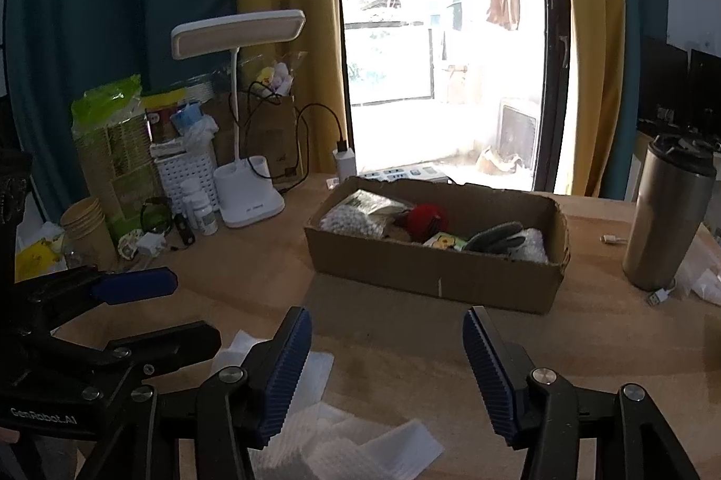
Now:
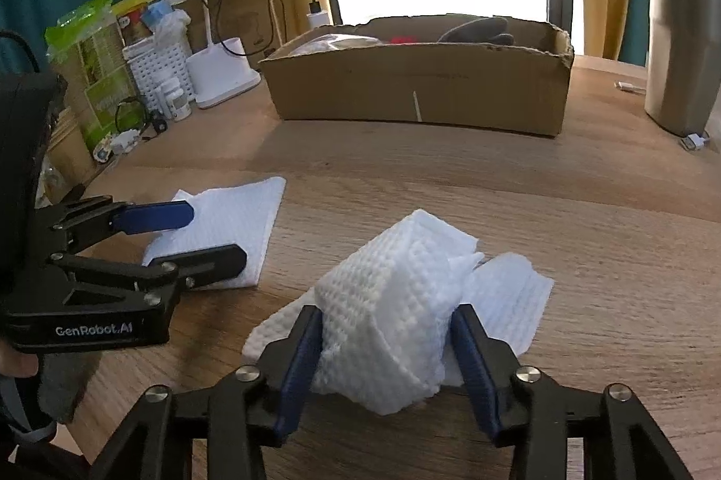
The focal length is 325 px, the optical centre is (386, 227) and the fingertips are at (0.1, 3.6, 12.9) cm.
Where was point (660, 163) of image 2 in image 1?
[625, 329]
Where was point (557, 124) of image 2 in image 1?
[548, 306]
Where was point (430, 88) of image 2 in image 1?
[453, 278]
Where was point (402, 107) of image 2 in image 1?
[427, 287]
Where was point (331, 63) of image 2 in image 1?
[371, 248]
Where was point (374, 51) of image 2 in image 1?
[409, 247]
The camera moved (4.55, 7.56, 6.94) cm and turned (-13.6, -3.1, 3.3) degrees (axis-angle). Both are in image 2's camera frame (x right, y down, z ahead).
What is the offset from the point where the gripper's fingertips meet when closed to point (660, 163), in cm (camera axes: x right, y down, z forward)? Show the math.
In image 1: (625, 329)
Lens distortion: too large to triangulate
Estimated depth ≈ 17.8 cm
Right of the camera ≈ 21.0 cm
Down from the camera ≈ -4.9 cm
Offset = (right, down, depth) - fingertips = (21.0, -4.9, 17.8) - (0.1, 3.6, 12.9) = (20.9, -8.5, 4.9) cm
Is that point where the fingertips would close? no
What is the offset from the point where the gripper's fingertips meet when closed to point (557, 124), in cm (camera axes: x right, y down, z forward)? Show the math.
In image 1: (548, 306)
Lens distortion: too large to triangulate
Estimated depth ≈ 20.4 cm
Right of the camera ≈ 12.5 cm
Down from the camera ≈ -7.5 cm
Offset = (right, down, depth) - fingertips = (12.5, -7.5, 20.4) - (0.1, 3.6, 12.9) = (12.4, -11.1, 7.5) cm
Is that point where the fingertips would close? no
